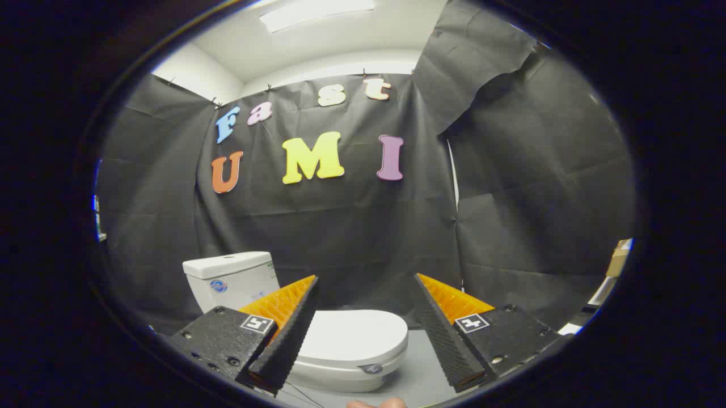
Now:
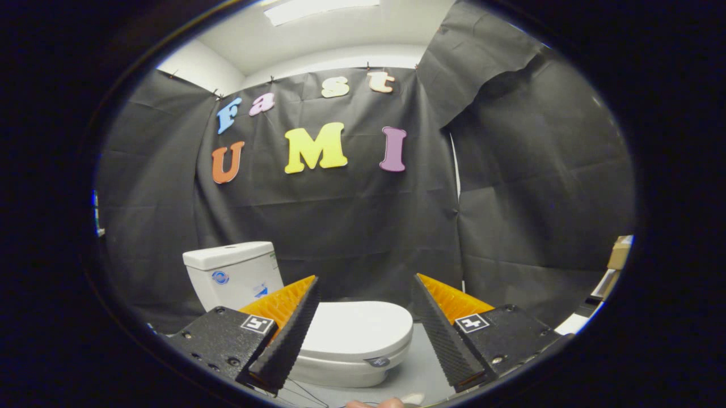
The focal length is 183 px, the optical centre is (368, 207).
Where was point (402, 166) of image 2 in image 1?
[400, 175]
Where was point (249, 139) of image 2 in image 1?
[248, 148]
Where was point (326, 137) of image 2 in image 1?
[323, 147]
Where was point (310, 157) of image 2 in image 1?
[307, 167]
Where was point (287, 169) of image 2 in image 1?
[285, 179]
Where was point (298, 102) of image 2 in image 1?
[295, 111]
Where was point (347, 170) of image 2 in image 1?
[344, 179]
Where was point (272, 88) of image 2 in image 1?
[270, 96]
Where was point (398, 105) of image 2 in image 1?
[395, 112]
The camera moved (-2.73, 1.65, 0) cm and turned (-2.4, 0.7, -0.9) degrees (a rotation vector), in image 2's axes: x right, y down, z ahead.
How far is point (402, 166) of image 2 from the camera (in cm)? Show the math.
In image 1: (400, 175)
Lens distortion: small
With the camera's turn undone = (400, 175) rotated by (2.4, -0.7, 0.9) degrees = (399, 168)
Parallax in x = 399 - 402 = -3 px, too small to triangulate
Estimated depth: about 106.6 cm
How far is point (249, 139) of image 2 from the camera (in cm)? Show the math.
In image 1: (248, 148)
Lens distortion: too large to triangulate
Estimated depth: about 105.5 cm
